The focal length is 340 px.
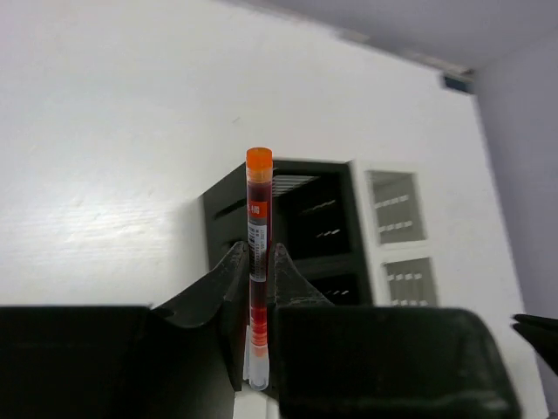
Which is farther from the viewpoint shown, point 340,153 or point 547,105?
point 547,105

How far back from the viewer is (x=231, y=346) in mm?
75

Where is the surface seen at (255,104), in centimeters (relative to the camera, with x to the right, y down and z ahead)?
(-2.3, -14.1, 44.5)

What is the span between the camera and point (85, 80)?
0.345 meters

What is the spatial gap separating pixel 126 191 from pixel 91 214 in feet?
0.132

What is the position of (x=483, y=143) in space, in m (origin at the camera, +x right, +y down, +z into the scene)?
(0.448, -0.147, 0.719)

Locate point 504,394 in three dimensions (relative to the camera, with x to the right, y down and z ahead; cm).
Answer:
(2.0, 1.6, 2.9)

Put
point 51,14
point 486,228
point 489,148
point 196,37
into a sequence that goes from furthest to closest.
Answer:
point 489,148, point 486,228, point 196,37, point 51,14

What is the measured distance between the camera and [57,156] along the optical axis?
0.320 meters

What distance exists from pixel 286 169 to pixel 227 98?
0.186 m

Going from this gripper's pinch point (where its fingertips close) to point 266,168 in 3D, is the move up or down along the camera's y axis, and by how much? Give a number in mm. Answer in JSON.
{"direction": "up", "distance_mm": 32}

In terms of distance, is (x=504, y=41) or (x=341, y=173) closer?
(x=341, y=173)

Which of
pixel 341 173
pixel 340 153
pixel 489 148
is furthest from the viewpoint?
pixel 489 148

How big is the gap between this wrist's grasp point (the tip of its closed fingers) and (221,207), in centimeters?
19.0

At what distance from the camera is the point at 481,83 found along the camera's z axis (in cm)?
78.2

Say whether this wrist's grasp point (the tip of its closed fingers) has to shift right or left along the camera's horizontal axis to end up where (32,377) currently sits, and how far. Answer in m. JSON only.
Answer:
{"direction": "left", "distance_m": 0.016}

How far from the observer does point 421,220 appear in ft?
1.214

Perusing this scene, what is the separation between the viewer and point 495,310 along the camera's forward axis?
0.627m

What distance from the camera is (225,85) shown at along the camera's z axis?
0.427m

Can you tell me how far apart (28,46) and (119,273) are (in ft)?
0.770

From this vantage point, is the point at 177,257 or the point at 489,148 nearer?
the point at 177,257

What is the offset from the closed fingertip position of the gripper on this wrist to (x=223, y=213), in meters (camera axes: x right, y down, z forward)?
(-0.042, -0.016, 0.182)

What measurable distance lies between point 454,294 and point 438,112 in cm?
34.3

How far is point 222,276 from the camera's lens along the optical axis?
0.336ft

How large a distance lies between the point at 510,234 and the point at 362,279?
24.06 inches

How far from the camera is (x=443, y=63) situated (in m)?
0.716

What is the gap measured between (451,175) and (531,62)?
0.319 m
